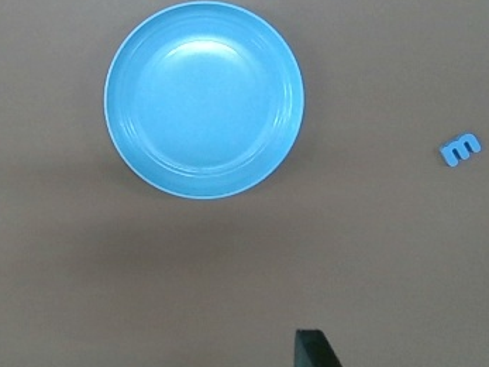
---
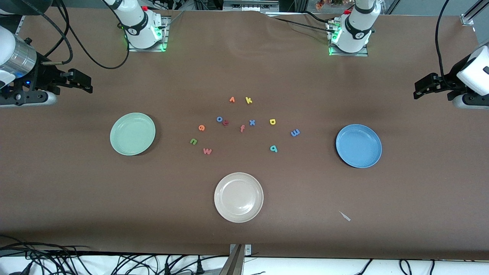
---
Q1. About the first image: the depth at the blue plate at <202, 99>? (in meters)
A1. 0.551 metres

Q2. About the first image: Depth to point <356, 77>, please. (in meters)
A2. 0.571 metres

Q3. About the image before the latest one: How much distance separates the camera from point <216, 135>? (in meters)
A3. 0.561 metres

